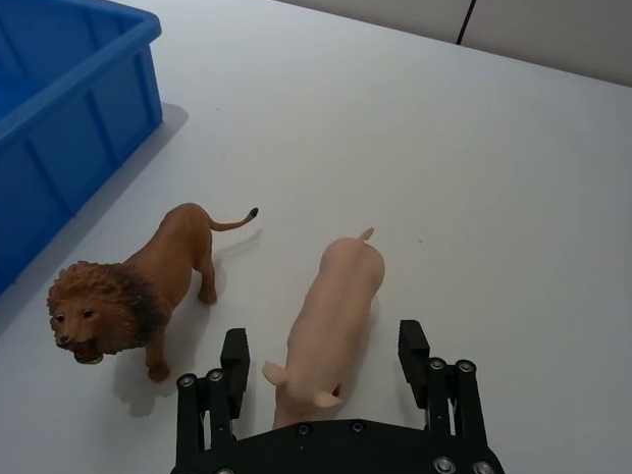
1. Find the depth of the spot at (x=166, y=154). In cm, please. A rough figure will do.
27
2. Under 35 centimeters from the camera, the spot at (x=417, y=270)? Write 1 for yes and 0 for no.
1
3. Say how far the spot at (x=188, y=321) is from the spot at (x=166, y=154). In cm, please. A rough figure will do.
13
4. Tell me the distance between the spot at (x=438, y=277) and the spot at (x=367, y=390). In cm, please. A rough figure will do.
8
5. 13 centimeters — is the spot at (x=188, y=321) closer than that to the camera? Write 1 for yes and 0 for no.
0
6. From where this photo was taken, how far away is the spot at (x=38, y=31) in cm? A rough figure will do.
27
